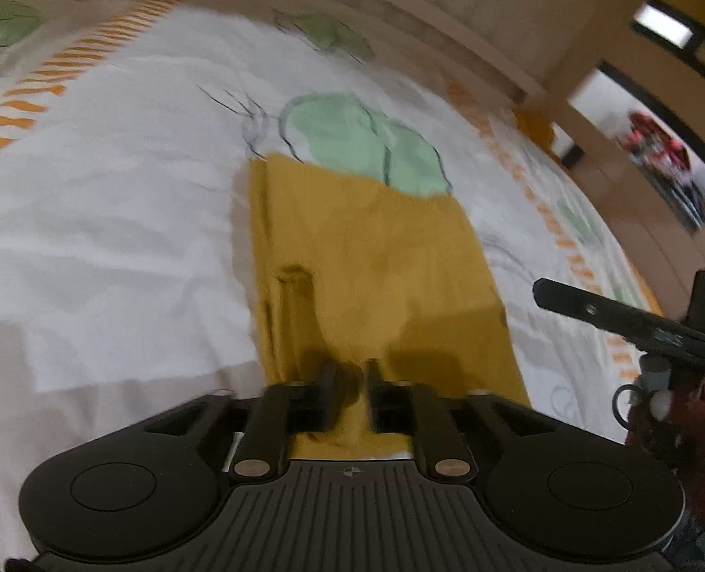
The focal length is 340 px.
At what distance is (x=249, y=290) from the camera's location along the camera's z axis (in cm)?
19.0

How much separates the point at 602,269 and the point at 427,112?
0.507 meters

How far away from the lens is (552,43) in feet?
2.941

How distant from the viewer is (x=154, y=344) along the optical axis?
5.81 inches

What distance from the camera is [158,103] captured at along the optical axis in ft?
0.866

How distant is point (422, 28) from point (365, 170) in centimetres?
89.6

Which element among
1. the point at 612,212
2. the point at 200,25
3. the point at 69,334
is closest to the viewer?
the point at 69,334

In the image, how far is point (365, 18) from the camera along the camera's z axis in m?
0.783

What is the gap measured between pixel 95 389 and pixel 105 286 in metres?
0.058

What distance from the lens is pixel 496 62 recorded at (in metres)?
0.937

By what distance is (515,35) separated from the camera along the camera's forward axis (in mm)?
878

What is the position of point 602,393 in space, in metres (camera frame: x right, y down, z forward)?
(0.306, 0.130, 0.316)

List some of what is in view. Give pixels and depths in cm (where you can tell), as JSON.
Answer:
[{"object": "cloth", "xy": [378, 278]}, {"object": "sheet", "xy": [127, 205], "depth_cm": 18.5}]

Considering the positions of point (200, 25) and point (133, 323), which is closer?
point (133, 323)

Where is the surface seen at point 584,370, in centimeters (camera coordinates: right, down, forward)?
(27.5, 9.8, 32.4)

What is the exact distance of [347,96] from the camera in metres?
0.457

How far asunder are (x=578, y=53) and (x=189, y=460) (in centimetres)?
157.2

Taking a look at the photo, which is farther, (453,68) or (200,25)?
(453,68)
